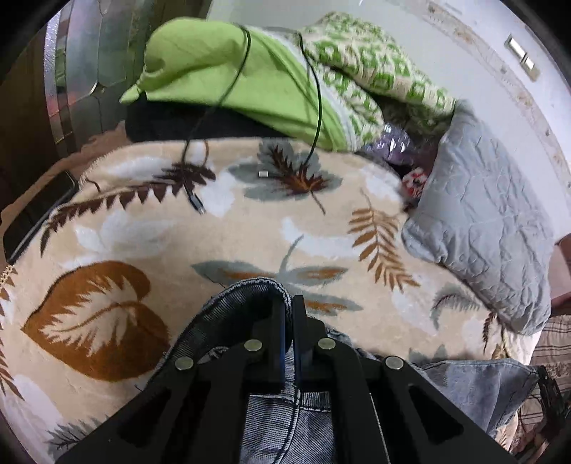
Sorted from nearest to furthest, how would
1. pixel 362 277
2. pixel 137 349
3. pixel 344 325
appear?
pixel 137 349 < pixel 344 325 < pixel 362 277

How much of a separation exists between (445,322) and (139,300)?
433mm

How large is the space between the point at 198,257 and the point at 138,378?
0.420 feet

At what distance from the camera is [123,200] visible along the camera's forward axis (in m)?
0.189

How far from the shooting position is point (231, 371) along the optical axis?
6.1 cm

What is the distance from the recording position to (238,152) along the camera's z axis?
0.263 meters

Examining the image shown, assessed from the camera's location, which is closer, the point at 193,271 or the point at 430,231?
the point at 193,271

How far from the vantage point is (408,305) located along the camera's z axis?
0.897 feet

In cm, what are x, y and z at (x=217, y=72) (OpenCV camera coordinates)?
(-9.4, -24.2, 22.4)

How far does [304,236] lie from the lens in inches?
10.45

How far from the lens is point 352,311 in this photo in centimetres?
23.0

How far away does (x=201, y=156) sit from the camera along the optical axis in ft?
0.774

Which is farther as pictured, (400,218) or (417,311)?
(400,218)

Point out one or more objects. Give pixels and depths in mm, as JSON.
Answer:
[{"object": "red-and-white packet", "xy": [415, 180], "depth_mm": 429}, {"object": "bedding", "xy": [371, 71], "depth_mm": 262}, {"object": "blanket", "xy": [221, 235], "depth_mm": 228}]

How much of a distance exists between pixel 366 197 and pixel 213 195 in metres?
0.249

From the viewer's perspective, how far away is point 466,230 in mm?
295

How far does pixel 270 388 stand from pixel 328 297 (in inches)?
6.88

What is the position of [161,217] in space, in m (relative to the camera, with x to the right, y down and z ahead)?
(-0.131, -0.031, 0.205)
